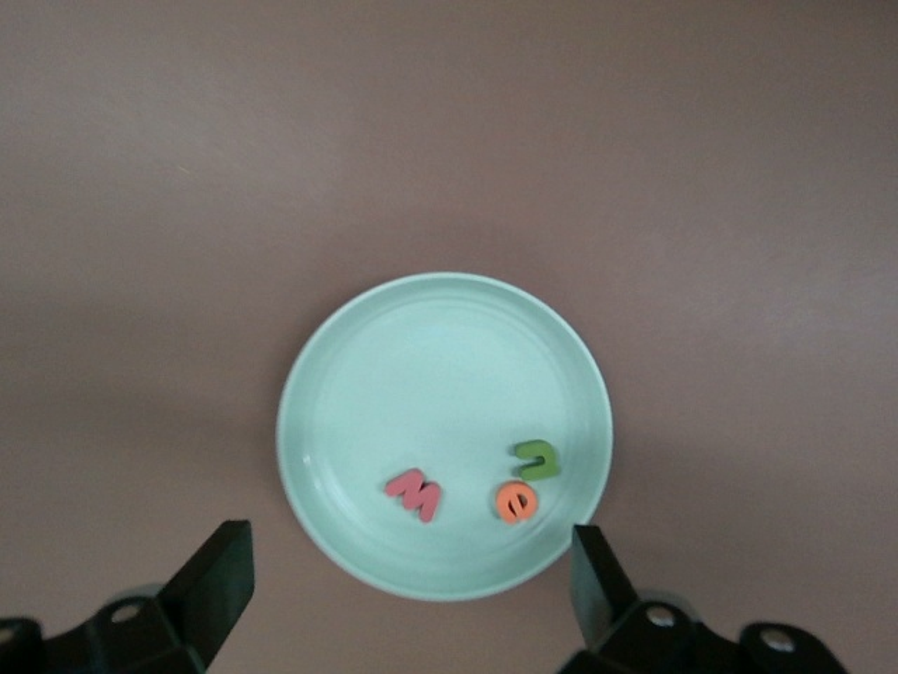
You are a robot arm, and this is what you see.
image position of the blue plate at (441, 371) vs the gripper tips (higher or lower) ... higher
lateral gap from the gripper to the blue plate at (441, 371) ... 0.6 cm right
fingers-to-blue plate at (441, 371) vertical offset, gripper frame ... 2.0 cm up
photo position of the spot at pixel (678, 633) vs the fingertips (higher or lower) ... lower
